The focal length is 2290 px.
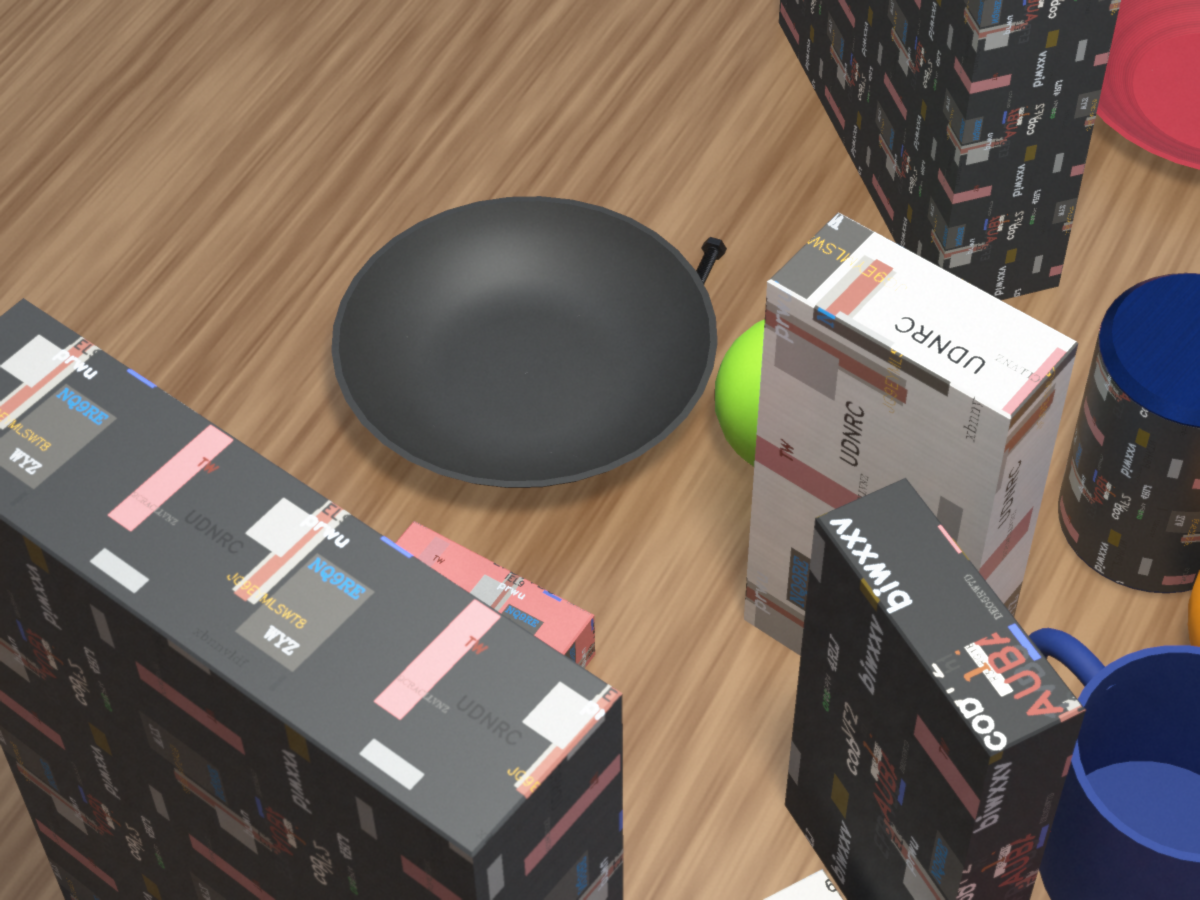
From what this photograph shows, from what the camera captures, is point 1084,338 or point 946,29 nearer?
point 946,29

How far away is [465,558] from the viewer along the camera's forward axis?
868 mm

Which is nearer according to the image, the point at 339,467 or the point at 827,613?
the point at 827,613

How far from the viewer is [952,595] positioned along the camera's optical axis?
26.61 inches

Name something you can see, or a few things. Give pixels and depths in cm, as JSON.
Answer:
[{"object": "box", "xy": [893, 409], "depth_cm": 73.2}, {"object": "mug", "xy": [1129, 776], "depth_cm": 83.5}]

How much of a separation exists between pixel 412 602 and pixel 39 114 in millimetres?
580

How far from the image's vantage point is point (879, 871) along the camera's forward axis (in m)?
0.77

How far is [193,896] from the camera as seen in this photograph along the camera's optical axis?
693 mm

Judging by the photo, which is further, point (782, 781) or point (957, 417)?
point (782, 781)

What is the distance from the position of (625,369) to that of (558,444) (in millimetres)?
48

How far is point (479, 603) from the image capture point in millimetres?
559

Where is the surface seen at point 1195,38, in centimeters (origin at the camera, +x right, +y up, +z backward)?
(28.1, 19.4, -108.1)

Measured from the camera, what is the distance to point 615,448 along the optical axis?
0.92 m

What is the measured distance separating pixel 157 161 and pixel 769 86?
285 millimetres

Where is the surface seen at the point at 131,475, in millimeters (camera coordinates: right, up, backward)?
(-120, -7, -585)

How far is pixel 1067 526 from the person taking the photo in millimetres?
896

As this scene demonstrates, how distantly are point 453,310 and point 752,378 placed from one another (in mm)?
154

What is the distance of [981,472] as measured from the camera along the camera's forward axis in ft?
2.37
